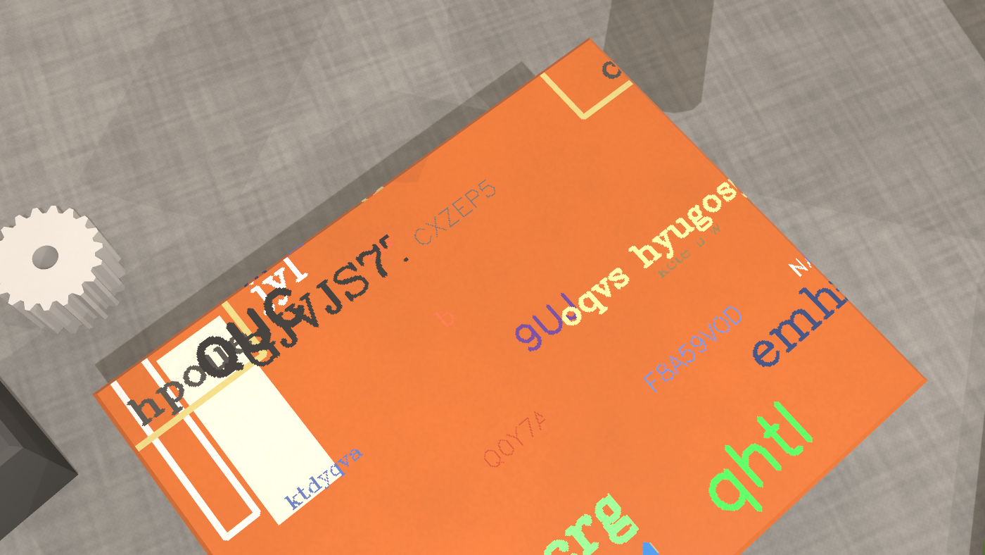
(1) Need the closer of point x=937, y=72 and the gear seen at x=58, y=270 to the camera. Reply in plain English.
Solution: It's the gear seen at x=58, y=270.
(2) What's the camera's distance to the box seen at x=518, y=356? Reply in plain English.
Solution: That's 18.9 cm.
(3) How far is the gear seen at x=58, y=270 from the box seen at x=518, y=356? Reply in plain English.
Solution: Around 10.1 cm.
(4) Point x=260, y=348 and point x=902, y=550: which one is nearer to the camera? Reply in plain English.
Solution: The closer one is point x=260, y=348.
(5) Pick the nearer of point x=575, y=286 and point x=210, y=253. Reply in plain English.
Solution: Pretty sure it's point x=575, y=286.
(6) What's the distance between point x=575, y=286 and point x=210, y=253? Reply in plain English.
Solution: Approximately 9.1 cm.
